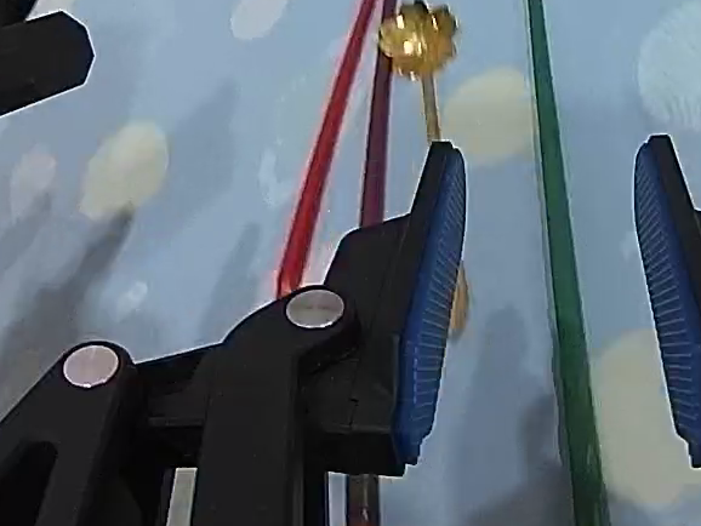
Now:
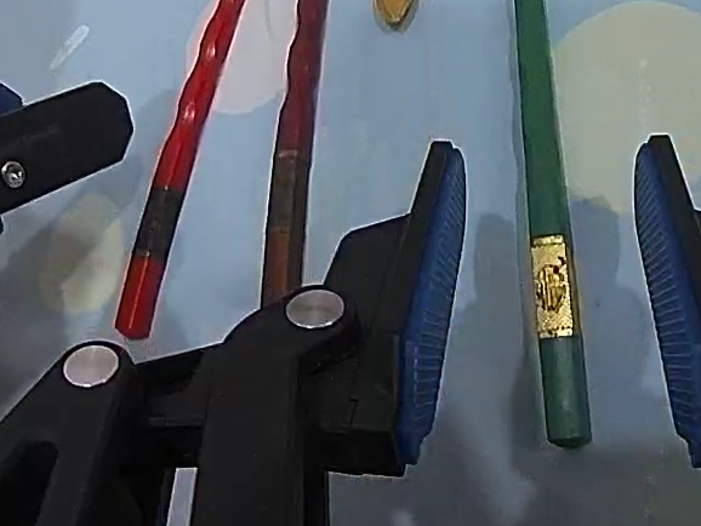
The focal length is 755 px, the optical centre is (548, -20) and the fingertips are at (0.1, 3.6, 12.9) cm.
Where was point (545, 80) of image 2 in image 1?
[586, 399]
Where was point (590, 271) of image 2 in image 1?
out of view
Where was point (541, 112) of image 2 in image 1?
[583, 427]
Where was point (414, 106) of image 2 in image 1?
[468, 410]
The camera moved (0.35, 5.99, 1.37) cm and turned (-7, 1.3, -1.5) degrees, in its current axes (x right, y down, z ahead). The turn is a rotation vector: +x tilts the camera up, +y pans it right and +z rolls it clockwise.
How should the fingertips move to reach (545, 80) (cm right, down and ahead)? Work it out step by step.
Same point in image 1: (586, 399)
Lens distortion: too large to triangulate
Estimated depth ≈ 16.2 cm
Right of the camera = (x − centre x) × depth / focal length = (545 − 548) × 16.2 / 755 = -0.1 cm
Down from the camera = (y − centre y) × depth / focal length = (80 − (-20)) × 16.2 / 755 = 2.1 cm
Offset = (right, down, depth) − fingertips = (-0.1, 2.1, 16.2) − (0.1, 3.6, 12.9) = (-0.2, -1.5, 3.3) cm
Is that point where the fingertips would close? no
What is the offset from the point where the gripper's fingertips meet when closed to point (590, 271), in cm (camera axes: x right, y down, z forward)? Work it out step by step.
Same point in image 1: out of view, so can't triangulate
Estimated depth ≈ 13.6 cm
Right of the camera ≈ 0.8 cm
Down from the camera ≈ 5.5 cm
Offset = (right, down, depth) − fingertips = (0.8, 5.5, 13.6) − (0.1, 3.6, 12.9) = (0.7, 1.9, 0.7) cm
Is that point where the fingertips would close? no
